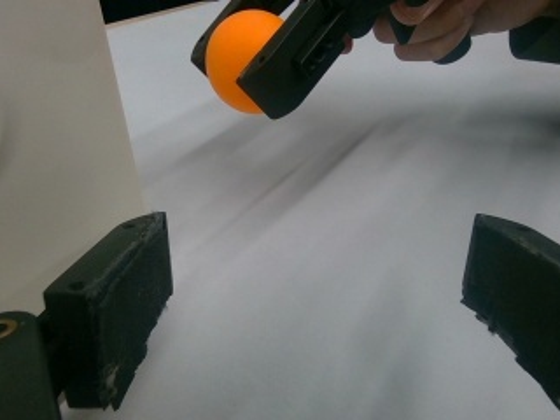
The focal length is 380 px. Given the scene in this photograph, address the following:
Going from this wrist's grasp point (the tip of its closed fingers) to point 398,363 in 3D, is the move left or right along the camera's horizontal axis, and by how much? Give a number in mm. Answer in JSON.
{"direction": "right", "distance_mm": 32}

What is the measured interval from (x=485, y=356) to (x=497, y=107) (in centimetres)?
23.7

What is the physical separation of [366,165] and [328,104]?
89 millimetres

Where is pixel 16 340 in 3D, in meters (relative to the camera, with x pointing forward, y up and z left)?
(0.049, -0.017, 0.034)

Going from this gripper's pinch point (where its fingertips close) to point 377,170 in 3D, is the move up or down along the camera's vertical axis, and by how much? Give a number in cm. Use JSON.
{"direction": "up", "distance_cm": 3.2}

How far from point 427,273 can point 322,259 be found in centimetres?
4.7

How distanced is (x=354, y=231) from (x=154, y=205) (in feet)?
0.35

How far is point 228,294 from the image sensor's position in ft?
0.52

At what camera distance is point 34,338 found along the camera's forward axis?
0.05 m

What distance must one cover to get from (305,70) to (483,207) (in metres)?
0.13

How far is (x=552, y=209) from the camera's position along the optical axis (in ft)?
0.67

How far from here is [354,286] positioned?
16.4cm

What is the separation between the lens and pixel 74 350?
0.188ft

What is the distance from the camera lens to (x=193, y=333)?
14.5cm

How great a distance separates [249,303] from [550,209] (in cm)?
17.3

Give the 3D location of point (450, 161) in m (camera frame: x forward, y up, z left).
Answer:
(0.241, 0.031, -0.109)

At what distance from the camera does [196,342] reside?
0.466ft

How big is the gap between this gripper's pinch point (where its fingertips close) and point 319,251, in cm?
6.8

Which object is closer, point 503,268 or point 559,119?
point 503,268

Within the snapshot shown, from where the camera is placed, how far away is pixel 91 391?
58 millimetres

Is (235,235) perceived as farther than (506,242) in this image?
Yes

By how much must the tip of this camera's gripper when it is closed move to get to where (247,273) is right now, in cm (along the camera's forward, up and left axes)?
(5.5, -2.1, 2.5)

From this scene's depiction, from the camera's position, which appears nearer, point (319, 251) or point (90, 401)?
point (90, 401)

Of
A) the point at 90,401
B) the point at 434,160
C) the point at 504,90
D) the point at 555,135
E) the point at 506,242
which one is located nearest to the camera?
the point at 90,401

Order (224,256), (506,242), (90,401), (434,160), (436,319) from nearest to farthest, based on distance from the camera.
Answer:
(90,401), (506,242), (436,319), (224,256), (434,160)

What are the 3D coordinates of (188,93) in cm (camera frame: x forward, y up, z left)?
(31.4, 9.6, 7.6)

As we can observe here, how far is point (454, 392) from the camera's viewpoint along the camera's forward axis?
0.13 metres
